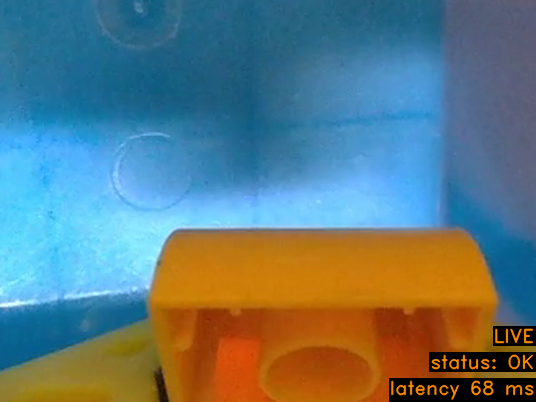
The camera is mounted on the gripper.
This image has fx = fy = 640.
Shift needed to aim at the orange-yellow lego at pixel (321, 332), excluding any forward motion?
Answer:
To point right at the orange-yellow lego at pixel (321, 332), I need to shift 0.000m right and 0.022m up.
